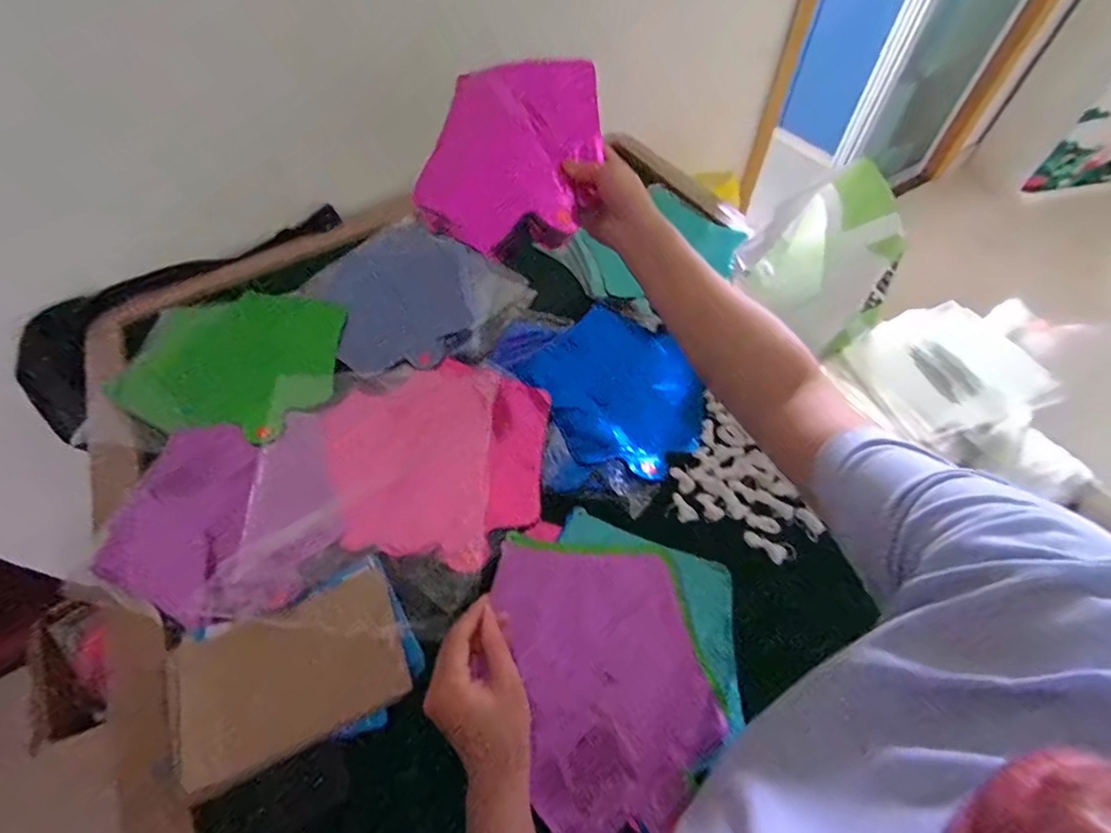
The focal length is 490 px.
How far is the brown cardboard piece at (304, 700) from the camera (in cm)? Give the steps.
Edges: (174, 730), (400, 638)
True span ≈ 20.0 cm
Span in pixels = sqrt((400 - 174)^2 + (730 - 638)^2) = 244 px
Depth = focal length * true span / span in pixels = 490 * 20.0 / 244 = 40.2 cm
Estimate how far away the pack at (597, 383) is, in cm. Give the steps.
Edges: (555, 337), (665, 477)
True span ≈ 22.1 cm
Span in pixels = sqrt((665 - 555)^2 + (477 - 337)^2) = 178 px
Depth = focal length * true span / span in pixels = 490 * 22.1 / 178 = 60.8 cm
